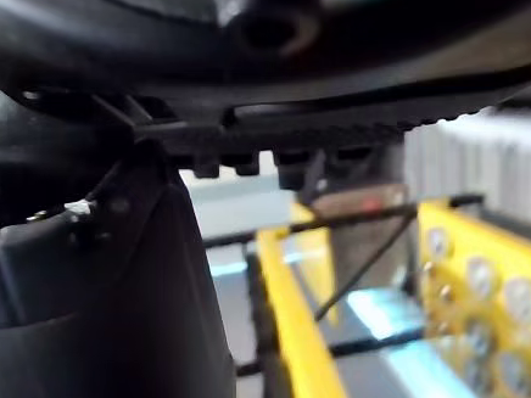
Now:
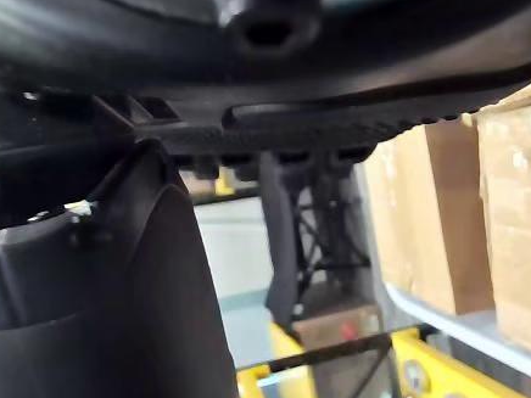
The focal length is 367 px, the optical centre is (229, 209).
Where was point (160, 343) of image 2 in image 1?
on the gripper
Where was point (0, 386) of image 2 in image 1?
on the gripper
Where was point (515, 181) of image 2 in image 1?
out of view
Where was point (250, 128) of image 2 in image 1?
on the gripper
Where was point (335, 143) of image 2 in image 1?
on the gripper
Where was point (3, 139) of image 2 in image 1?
on the gripper
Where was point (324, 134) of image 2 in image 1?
on the gripper
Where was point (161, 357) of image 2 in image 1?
on the gripper
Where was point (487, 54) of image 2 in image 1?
on the gripper
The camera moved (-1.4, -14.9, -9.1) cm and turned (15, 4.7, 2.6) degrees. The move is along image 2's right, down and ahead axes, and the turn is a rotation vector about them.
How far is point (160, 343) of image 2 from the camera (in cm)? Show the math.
Same point in image 1: it moves with the camera, so can't triangulate
Estimated depth ≈ 6.3 cm
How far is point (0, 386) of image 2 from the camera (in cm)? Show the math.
Same point in image 1: it moves with the camera, so can't triangulate
Estimated depth ≈ 5.5 cm
